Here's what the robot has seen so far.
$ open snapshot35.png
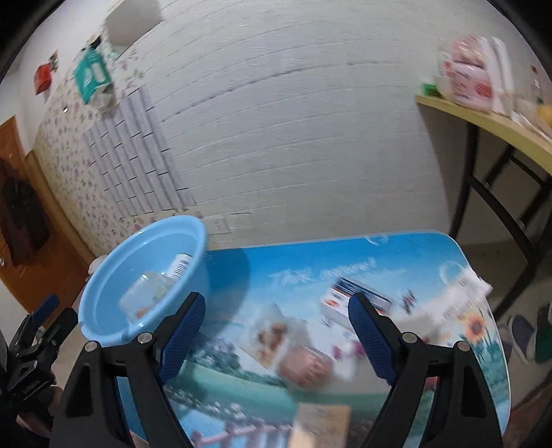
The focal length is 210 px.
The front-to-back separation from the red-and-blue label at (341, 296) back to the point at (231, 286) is 91 mm.
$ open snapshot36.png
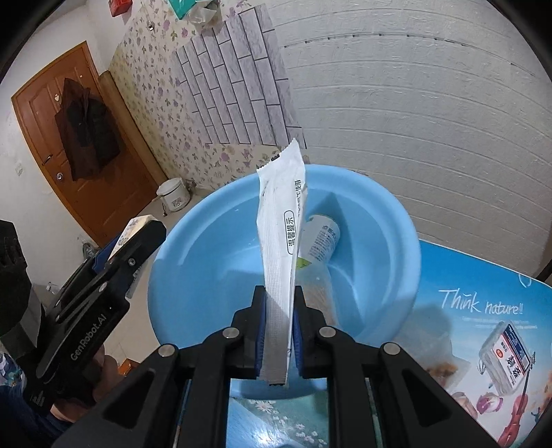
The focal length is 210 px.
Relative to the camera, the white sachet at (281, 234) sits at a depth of 127 mm.
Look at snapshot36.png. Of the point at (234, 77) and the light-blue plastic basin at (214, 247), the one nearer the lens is the light-blue plastic basin at (214, 247).
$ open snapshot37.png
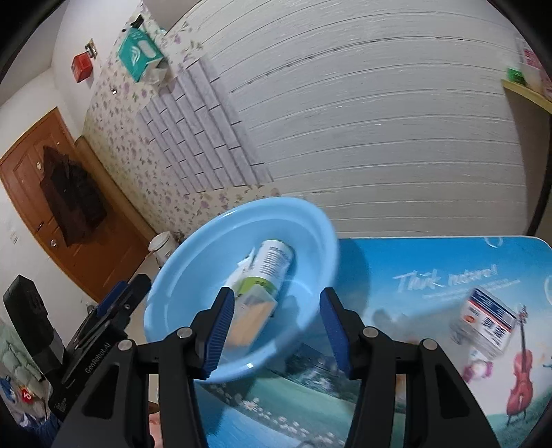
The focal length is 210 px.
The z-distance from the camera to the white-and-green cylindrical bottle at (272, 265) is 275 mm.
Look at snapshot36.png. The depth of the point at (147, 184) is 1838 mm.
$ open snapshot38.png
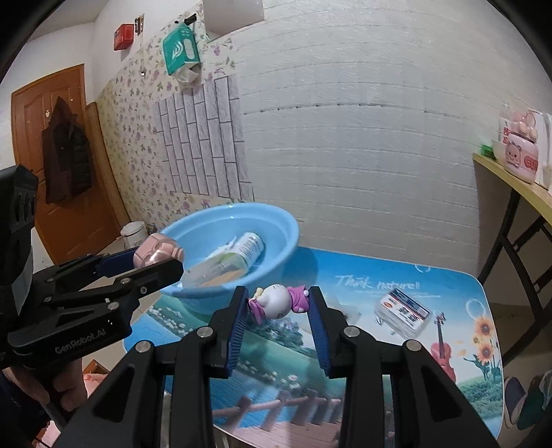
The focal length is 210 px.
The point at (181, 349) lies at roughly 65 mm from the camera.
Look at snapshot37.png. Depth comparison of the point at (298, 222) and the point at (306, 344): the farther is the point at (298, 222).
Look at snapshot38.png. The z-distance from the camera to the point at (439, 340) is 203 mm.
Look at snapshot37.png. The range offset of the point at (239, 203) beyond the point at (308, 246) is 785 mm.
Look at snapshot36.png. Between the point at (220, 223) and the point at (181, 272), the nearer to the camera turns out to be the point at (181, 272).
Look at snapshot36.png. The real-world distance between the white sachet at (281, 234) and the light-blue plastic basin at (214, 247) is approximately 166 mm.
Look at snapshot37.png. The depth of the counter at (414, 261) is 236 mm.
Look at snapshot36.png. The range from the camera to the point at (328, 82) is 500 mm.
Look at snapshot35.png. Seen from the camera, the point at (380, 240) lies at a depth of 313 mm.
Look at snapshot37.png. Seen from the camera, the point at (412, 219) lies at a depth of 682 mm.
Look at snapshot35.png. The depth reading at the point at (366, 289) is 224 mm.
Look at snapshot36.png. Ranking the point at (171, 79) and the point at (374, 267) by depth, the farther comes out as the point at (171, 79).
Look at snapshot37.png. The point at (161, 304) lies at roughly 247 mm from the camera.
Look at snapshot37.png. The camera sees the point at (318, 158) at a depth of 689 mm.
